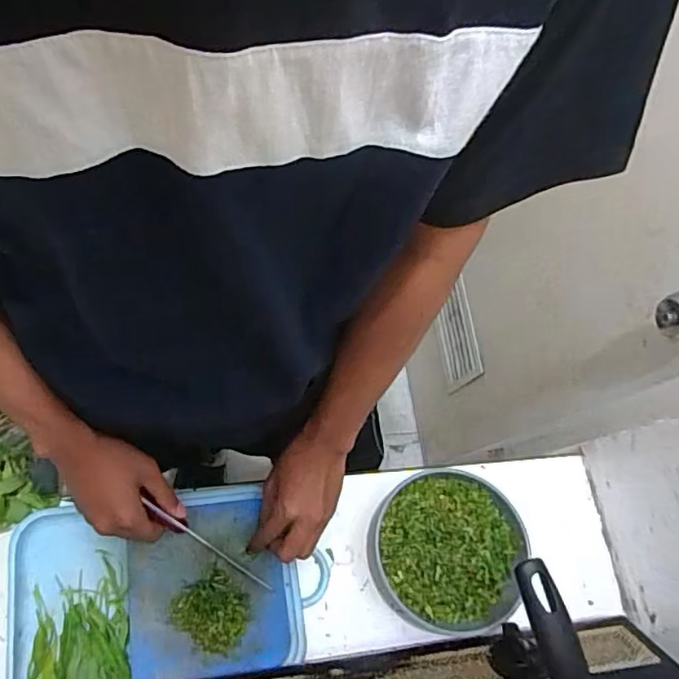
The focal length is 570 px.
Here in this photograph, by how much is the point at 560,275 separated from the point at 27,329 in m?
0.78

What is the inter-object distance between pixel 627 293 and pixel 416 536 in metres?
0.42

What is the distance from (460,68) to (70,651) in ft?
2.06

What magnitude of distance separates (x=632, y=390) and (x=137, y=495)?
61.6cm

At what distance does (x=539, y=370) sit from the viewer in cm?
98.9

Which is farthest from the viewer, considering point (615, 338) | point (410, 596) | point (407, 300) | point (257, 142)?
point (615, 338)

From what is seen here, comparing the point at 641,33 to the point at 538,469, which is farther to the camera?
the point at 538,469

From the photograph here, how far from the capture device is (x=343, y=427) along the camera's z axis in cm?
55.0

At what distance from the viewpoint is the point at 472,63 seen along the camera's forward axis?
0.799ft

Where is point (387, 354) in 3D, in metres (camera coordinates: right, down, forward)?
(0.037, 0.013, 0.486)

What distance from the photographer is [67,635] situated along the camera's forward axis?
1.824ft

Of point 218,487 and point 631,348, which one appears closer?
point 218,487

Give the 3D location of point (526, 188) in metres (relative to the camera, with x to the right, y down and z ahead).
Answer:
(0.113, -0.094, 0.375)

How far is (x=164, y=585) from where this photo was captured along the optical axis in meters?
0.58

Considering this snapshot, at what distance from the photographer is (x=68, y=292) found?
0.35 meters

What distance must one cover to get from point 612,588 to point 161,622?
0.51 metres

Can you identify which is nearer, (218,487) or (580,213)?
(218,487)

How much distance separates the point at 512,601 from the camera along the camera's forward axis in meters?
0.60

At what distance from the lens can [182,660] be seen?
552mm

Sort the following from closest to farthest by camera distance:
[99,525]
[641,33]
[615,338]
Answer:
[641,33], [99,525], [615,338]

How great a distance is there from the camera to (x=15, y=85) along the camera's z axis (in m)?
0.19

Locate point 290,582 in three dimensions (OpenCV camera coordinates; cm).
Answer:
(-5.7, 26.3, 60.8)

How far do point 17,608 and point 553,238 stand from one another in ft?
2.90
